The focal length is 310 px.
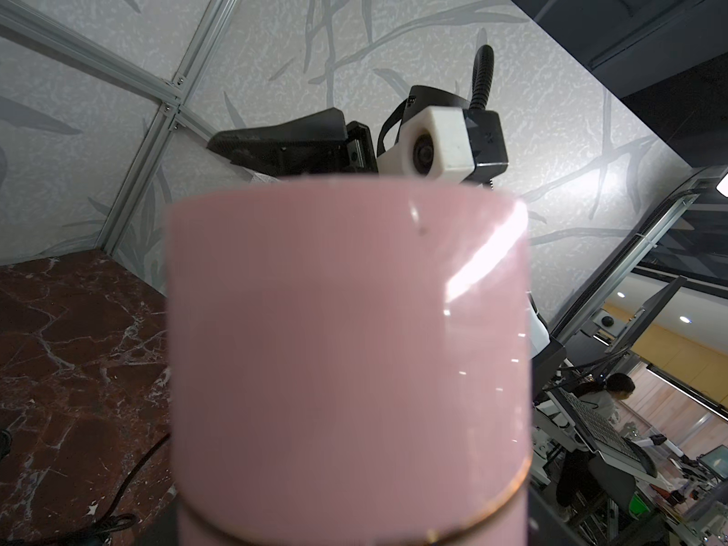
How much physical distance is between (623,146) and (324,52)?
0.69 m

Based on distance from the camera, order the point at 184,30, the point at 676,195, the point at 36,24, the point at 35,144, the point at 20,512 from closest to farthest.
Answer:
the point at 20,512 < the point at 36,24 < the point at 35,144 < the point at 184,30 < the point at 676,195

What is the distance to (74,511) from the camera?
0.35 m

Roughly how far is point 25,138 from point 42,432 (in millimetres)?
425

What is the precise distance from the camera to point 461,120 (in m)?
0.15

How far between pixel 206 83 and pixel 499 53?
650mm

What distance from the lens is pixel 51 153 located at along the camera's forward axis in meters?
0.54

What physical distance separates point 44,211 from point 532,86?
101.9 centimetres

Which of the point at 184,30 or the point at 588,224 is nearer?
the point at 184,30

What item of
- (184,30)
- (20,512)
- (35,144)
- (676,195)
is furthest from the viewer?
(676,195)

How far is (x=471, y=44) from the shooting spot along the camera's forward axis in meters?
0.65

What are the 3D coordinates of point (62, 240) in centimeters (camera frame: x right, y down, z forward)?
(-64.8, -6.4, 65.2)

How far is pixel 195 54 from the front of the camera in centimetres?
65.5

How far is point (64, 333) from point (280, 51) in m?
0.66

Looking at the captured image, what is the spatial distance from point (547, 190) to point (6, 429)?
3.261 feet

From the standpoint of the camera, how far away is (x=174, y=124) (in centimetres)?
69.6

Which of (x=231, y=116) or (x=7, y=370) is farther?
(x=231, y=116)

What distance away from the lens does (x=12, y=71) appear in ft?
1.39

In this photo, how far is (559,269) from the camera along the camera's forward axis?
74.4cm

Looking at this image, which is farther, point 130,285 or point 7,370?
point 130,285

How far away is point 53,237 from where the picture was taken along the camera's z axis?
2.064ft

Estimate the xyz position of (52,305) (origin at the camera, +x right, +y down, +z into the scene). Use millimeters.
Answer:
(-549, 53, 536)

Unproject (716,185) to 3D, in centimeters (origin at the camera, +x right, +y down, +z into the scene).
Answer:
(68.8, -15.9, 59.9)
